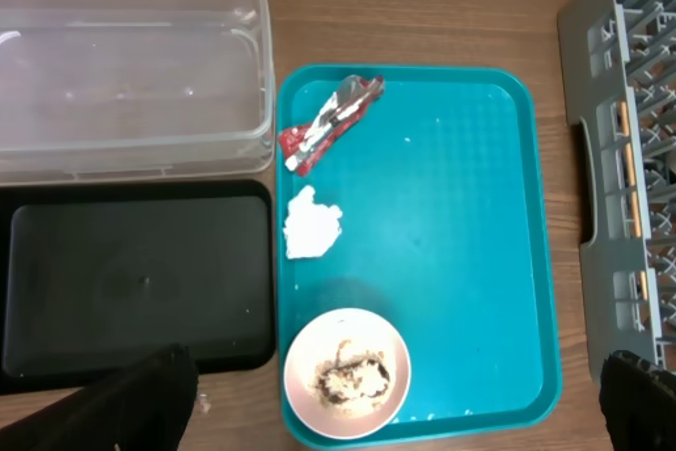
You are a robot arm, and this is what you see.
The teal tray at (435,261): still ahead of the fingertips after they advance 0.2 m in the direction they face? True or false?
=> true
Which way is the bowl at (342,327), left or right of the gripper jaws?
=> left
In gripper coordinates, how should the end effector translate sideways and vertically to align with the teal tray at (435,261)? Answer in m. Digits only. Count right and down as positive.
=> 0.039, 0.187
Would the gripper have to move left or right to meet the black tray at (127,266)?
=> left
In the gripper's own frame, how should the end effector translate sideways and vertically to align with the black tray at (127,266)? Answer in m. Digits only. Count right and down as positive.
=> -0.278, 0.163
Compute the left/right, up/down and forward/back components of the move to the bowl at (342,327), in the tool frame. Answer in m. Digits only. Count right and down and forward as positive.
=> -0.059, 0.219, 0.268
